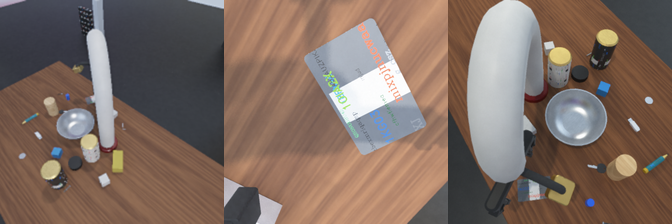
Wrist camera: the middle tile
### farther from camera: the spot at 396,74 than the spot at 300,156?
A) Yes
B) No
B

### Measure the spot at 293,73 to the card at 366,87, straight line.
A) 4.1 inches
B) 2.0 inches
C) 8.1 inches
B

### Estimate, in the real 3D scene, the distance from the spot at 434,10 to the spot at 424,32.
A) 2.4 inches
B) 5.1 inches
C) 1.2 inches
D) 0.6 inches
D

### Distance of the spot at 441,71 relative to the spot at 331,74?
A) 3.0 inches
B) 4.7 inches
A

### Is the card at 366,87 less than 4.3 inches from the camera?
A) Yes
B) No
B

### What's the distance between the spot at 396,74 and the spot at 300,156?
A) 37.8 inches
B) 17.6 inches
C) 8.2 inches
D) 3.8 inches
D

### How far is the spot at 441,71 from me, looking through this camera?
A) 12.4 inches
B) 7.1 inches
B

